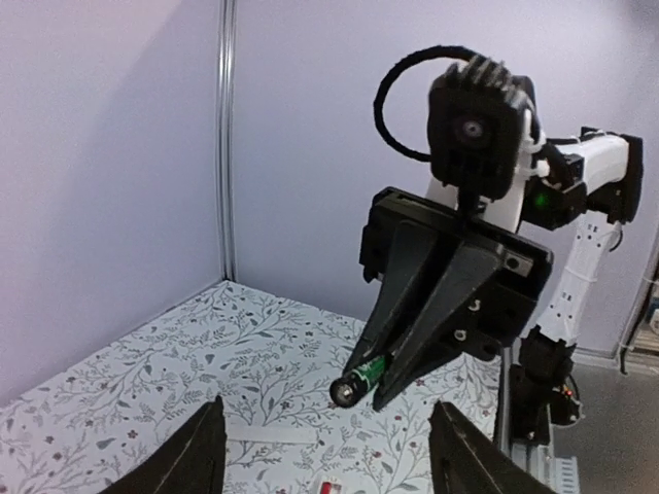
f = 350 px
Taking depth into account, the thin white strip near [270, 434] and pixel [379, 156] are 55.6 centimetres apart.
Taking depth into account, pixel [445, 323] and pixel [461, 378] are 53.2 centimetres apart.
Taking depth into account, pixel [103, 72] and pixel [46, 406] are 59.6 centimetres apart.
Taking depth into account, pixel [89, 116] and pixel [464, 334] are 66.2 centimetres apart.
Comparing pixel [445, 323] with pixel [461, 378], the object at greater depth is pixel [461, 378].
The camera sees pixel [379, 156] at a depth of 70.9 centimetres.
In camera coordinates, pixel [89, 116] has a depth of 50.5 centimetres.
